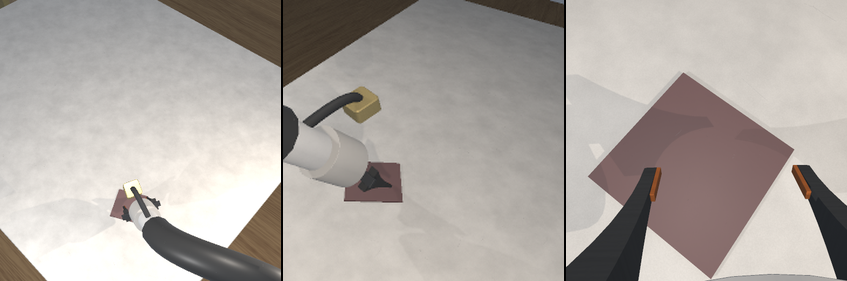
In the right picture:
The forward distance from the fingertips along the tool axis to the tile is 2.5 centimeters.
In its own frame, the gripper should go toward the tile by 1.5 centimeters left and 2.1 centimeters down.
